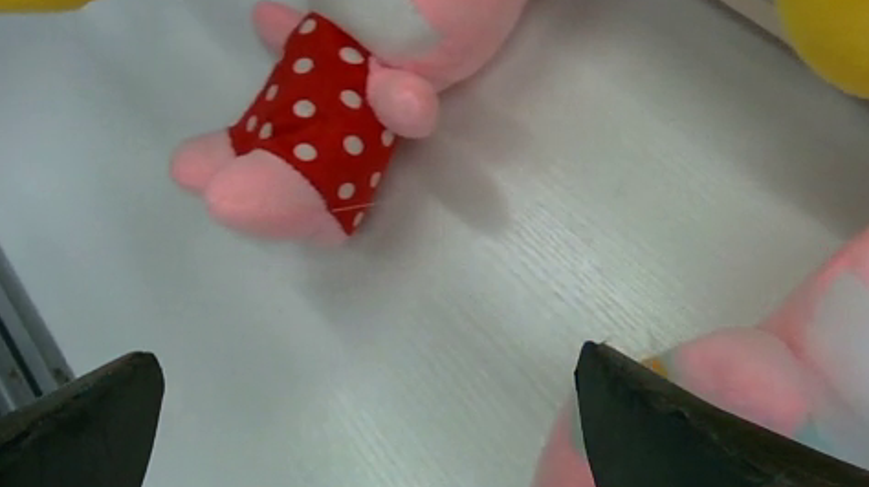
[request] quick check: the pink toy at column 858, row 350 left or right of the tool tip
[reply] Right, no doubt.
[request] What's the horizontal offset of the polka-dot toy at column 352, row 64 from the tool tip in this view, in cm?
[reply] 1.0 centimetres to the left, approximately.
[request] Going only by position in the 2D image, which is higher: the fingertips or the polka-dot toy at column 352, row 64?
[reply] The polka-dot toy at column 352, row 64 is higher in the 2D image.
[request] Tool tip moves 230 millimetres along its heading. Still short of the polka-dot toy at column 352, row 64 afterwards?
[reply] No
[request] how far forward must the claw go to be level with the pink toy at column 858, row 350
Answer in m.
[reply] The pink toy at column 858, row 350 is 0.016 metres ahead.
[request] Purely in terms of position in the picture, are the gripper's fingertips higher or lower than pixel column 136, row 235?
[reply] The gripper's fingertips are lower in the picture.
